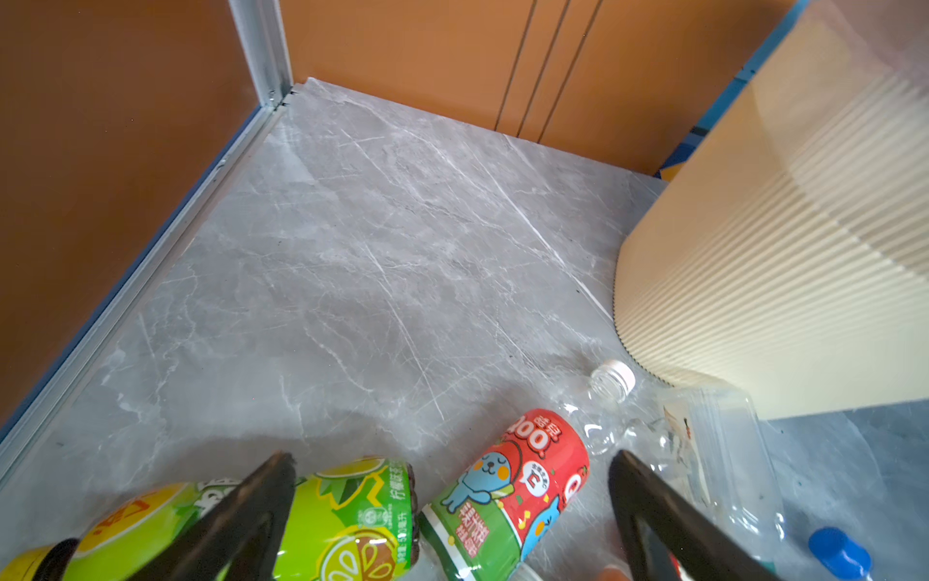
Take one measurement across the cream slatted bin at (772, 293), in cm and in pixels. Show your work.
Real span ~ 29.6 cm
Edges: (771, 58), (771, 418)
Apparent span = 418 - 58 = 360 px
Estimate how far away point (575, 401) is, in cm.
31.2
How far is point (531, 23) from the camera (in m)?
0.41
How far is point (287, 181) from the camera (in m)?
0.38
